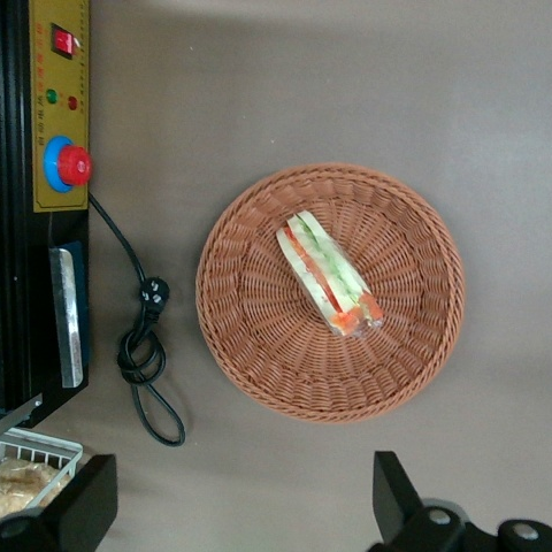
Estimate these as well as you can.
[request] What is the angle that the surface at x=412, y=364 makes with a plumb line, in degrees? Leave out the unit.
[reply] 30
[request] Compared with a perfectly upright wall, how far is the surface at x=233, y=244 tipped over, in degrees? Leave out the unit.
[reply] 32
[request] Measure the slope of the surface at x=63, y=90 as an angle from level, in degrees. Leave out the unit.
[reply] 88
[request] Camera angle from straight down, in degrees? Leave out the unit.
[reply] 13
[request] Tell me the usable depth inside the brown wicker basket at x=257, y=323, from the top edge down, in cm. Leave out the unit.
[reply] 4.1
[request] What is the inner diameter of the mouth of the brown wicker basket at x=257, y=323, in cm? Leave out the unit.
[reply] 27.3
